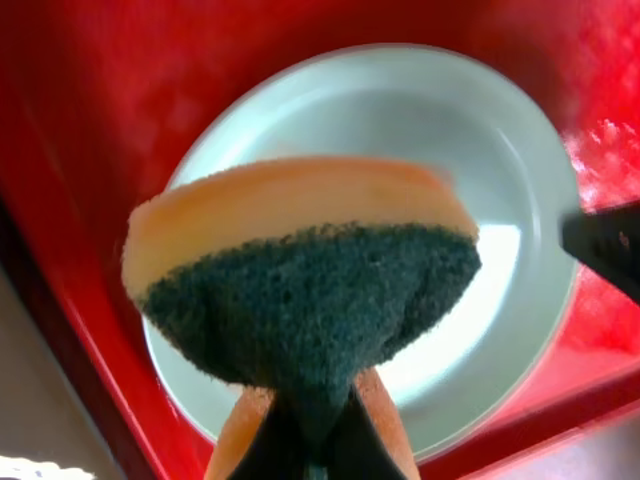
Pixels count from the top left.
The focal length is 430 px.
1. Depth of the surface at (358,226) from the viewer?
Approximately 6.6 cm.
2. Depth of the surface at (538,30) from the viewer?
Approximately 17.7 cm.
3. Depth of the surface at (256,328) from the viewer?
Approximately 6.8 cm.
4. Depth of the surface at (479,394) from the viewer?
Approximately 21.8 cm.
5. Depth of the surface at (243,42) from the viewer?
Approximately 15.4 cm.
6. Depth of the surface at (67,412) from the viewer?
Approximately 18.2 cm.
